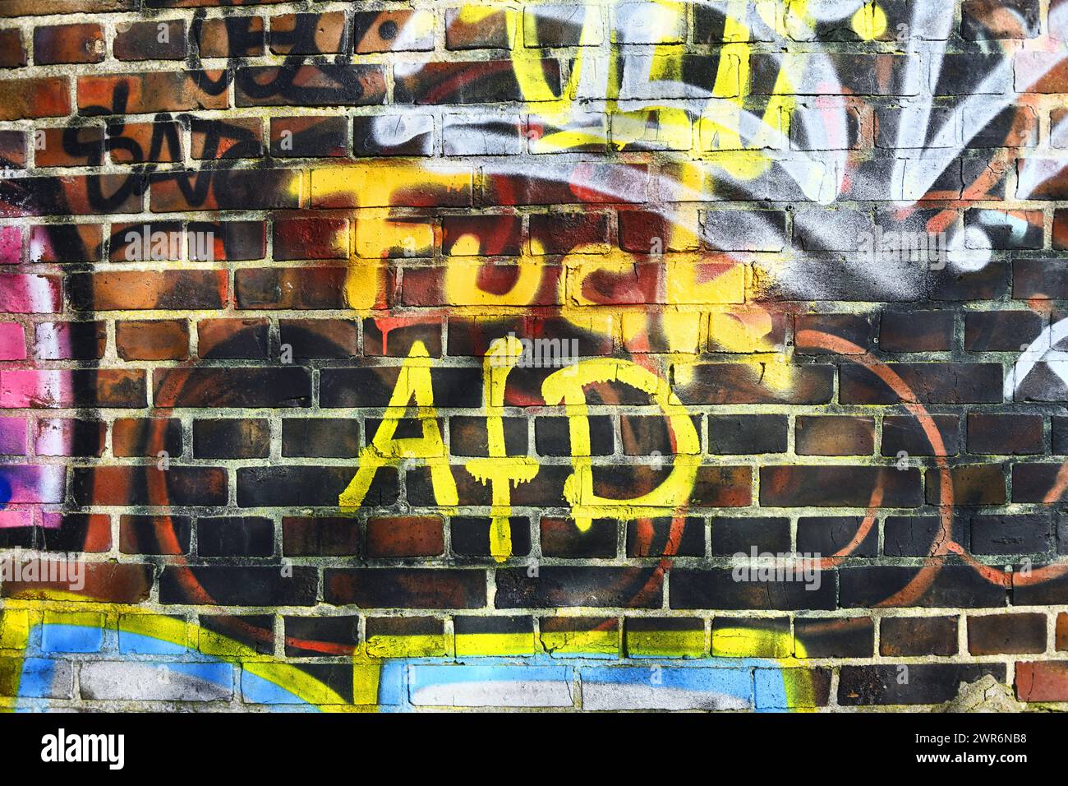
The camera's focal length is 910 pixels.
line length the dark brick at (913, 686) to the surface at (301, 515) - 2.8 feet.
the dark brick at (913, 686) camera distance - 4.0 feet.
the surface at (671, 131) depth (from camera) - 3.9 feet.
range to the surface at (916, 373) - 3.9 feet.
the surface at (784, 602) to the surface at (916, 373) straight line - 1.1 feet.
